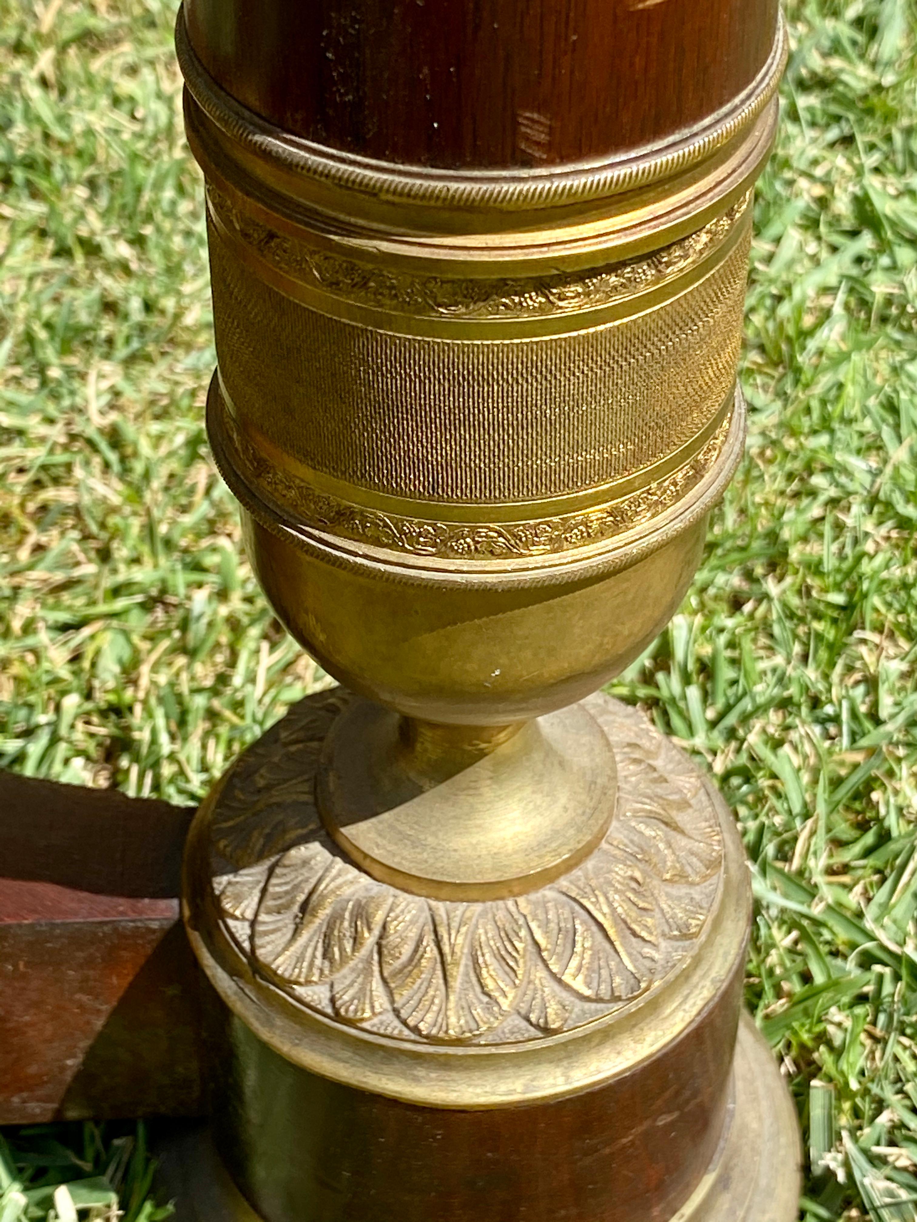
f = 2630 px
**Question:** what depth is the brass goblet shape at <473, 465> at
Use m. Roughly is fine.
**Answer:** 0.38 m

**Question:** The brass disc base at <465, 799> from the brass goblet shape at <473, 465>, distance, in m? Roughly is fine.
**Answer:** 0.10 m

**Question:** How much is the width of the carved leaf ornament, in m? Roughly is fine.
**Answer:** 0.09 m

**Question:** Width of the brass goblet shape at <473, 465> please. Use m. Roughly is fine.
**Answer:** 0.11 m

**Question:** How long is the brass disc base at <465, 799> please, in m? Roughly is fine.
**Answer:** 0.05 m

